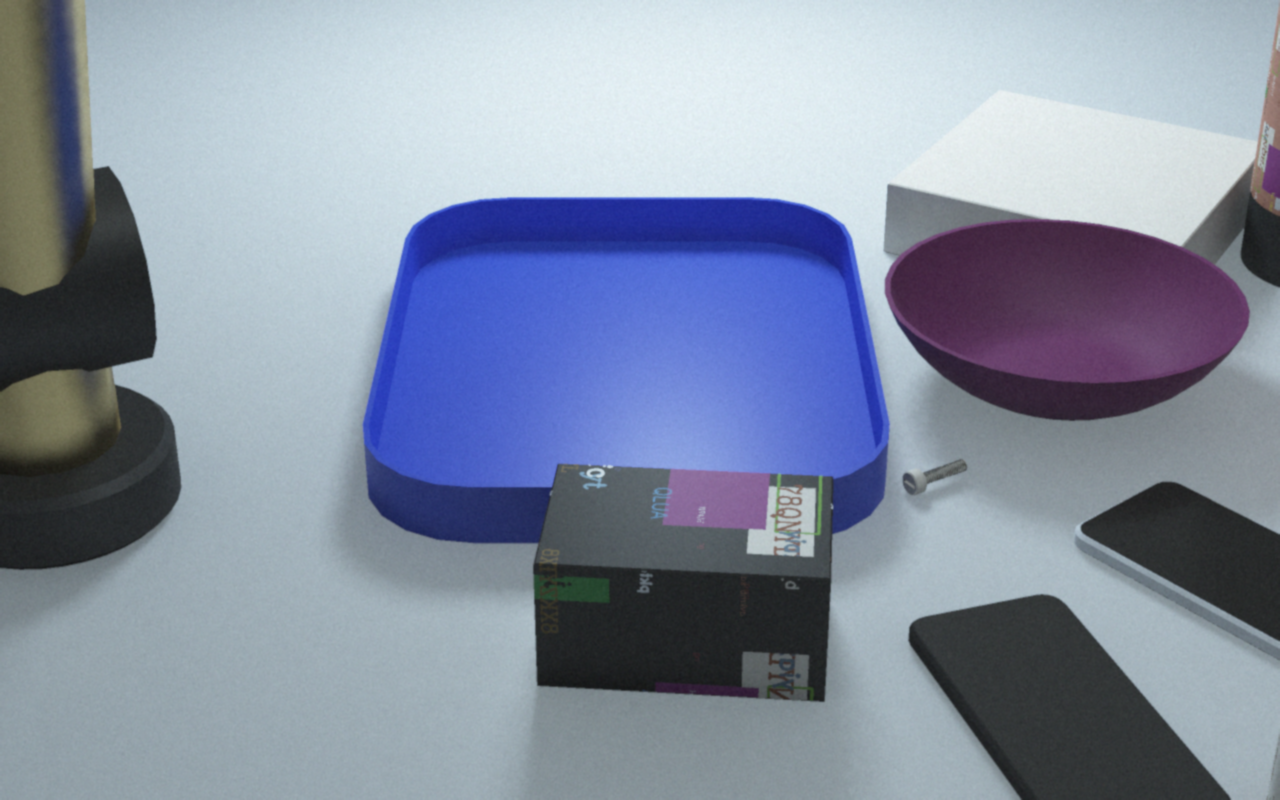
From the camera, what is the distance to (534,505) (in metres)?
0.906

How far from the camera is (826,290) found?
1.121 metres

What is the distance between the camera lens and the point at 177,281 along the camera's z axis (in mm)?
1138

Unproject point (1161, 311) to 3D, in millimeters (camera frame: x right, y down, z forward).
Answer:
(265, -45, 1062)

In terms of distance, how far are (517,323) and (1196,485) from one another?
0.353 metres

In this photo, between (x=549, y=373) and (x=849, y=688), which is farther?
(x=549, y=373)

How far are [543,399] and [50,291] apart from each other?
0.259 metres

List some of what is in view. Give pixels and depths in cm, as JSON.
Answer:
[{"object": "bowl", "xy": [1065, 315], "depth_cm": 108.3}, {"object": "bolt", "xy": [921, 479], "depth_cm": 94.3}]

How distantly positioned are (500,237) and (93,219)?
34.4 cm

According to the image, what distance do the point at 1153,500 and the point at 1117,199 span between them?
25.1 cm

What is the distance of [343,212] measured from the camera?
1.215 meters

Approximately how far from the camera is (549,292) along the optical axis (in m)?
1.119

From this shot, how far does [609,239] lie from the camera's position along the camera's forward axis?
1173 mm

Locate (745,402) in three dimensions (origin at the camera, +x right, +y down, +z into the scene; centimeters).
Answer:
(5.1, 0.1, 101.6)

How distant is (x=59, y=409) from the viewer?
0.887 meters

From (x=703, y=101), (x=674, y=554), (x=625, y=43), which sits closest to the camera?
(x=674, y=554)

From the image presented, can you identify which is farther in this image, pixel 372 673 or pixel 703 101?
pixel 703 101

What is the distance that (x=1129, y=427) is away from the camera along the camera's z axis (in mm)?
1001
